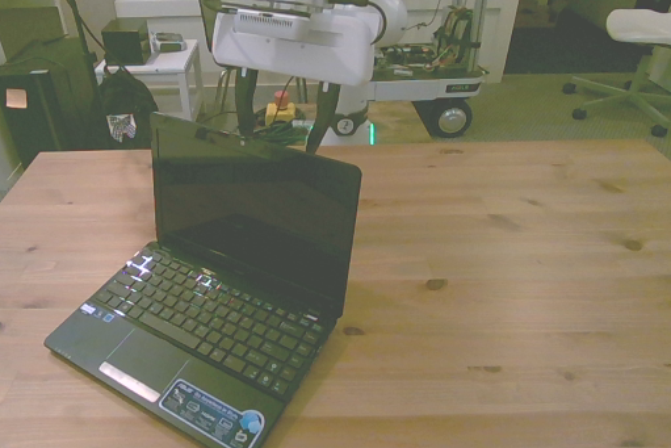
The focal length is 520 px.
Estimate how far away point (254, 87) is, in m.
0.641
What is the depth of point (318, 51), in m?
0.576
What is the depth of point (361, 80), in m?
0.565
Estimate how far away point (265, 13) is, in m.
0.595
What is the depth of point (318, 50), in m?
0.576
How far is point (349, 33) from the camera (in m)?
0.555
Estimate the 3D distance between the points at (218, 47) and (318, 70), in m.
0.135
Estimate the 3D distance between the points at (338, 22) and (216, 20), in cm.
15.5
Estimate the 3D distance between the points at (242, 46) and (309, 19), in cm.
9.1
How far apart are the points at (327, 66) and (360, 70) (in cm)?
3.8
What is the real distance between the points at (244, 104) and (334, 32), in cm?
14.4
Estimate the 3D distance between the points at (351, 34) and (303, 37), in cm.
5.7
